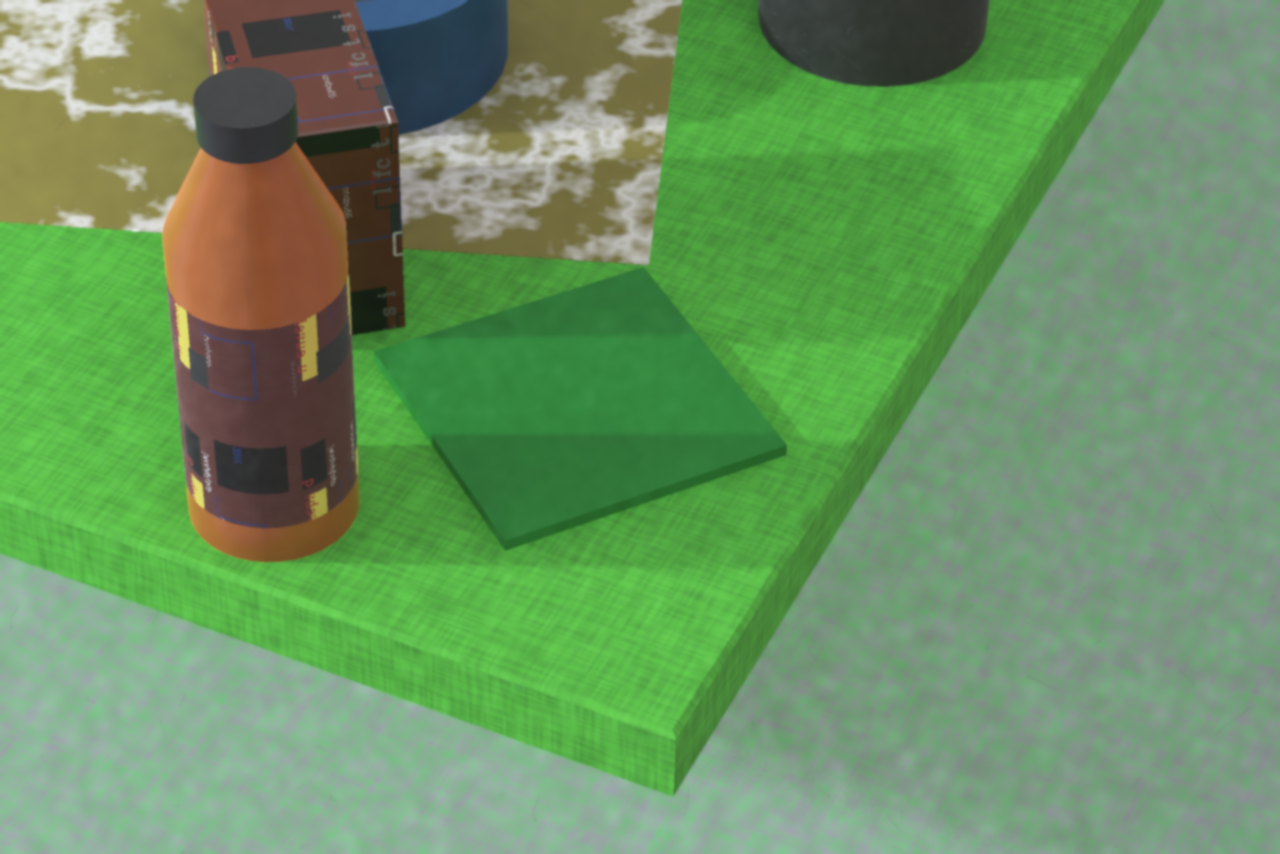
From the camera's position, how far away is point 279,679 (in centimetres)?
188.0

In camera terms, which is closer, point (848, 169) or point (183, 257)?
point (183, 257)

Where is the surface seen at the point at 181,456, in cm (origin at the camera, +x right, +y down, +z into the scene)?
(-15.1, 1.0, 111.8)

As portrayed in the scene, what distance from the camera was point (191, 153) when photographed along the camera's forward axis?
4.065ft

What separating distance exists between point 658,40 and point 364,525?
0.937ft

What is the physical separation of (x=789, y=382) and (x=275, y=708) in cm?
77.4

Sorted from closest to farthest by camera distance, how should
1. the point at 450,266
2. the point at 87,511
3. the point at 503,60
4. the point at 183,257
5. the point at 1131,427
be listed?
the point at 183,257
the point at 87,511
the point at 450,266
the point at 503,60
the point at 1131,427

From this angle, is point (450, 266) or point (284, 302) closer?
point (284, 302)

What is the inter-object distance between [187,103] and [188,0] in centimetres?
6.6

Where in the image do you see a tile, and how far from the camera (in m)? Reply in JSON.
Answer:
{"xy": [577, 407], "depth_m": 1.133}

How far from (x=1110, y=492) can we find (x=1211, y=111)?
1.283 ft

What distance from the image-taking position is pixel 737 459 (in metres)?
1.116

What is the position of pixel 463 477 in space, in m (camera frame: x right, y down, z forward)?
(-0.057, 0.016, 1.107)

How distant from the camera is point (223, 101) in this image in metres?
0.992

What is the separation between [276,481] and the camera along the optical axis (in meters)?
1.059

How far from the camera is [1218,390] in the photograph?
2075 mm

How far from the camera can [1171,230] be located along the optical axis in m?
2.191

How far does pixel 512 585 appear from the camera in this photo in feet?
3.532
